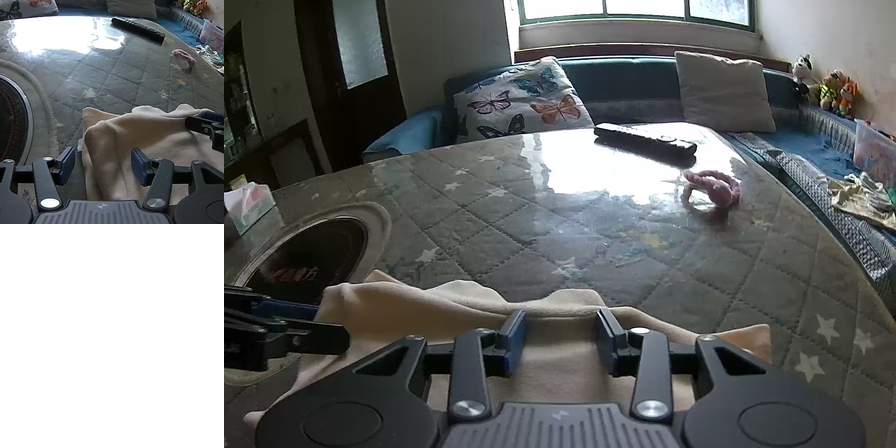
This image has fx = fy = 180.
Range to the spot at column 22, row 184? Report lengths in m. Roughly is fine. 0.15 m
what's the real distance the spot at column 185, row 24 to the spot at column 184, row 82
Report lengths in m. Roughly is fine. 1.95 m
Quick one: the spot at column 39, row 154 nearer the lens than the spot at column 69, row 89? yes
What's the distance from my viewpoint to the spot at column 183, row 40? Report lengths in m. Roughly is fine. 1.55 m
Who's closer to the camera, the spot at column 184, row 82 or the spot at column 185, row 24? the spot at column 184, row 82
So how far away from us is the spot at column 180, row 8 in this picture? Report lengths in m. Roughly is fine. 1.93 m
